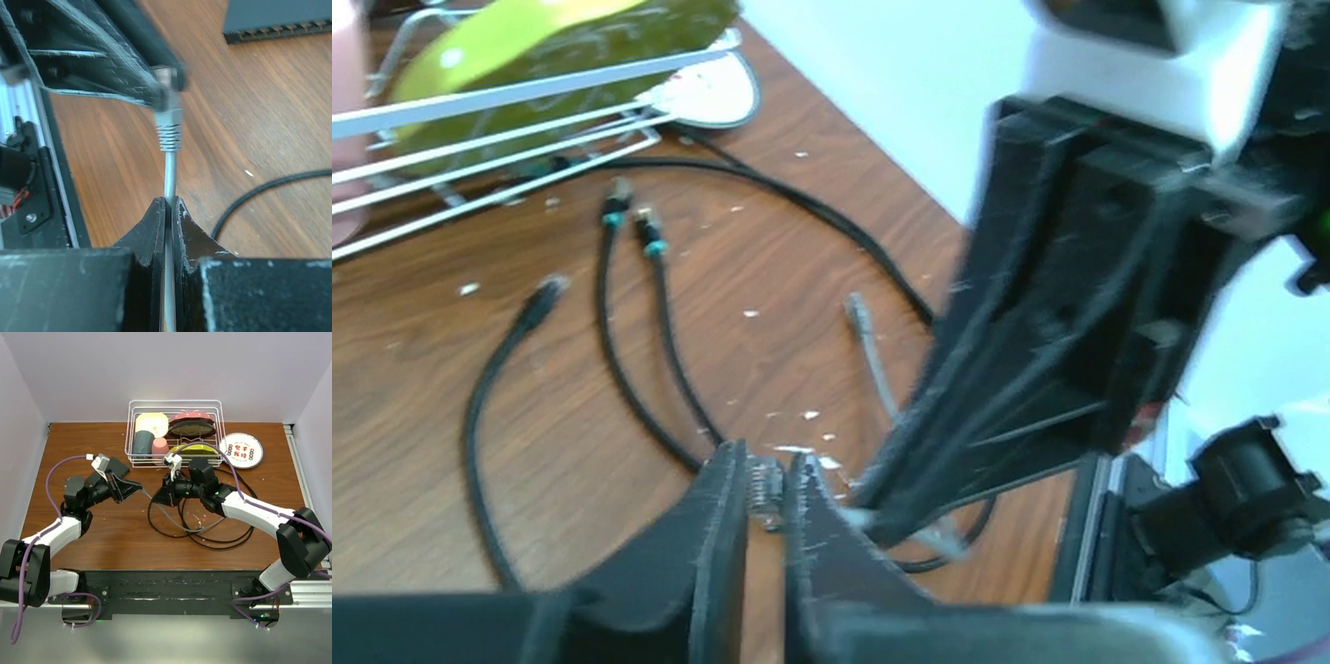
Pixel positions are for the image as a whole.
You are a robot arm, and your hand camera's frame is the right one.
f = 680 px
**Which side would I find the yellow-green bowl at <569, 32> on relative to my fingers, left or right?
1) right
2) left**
2)

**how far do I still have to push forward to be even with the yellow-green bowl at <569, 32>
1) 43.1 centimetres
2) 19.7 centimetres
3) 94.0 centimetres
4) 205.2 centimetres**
2)

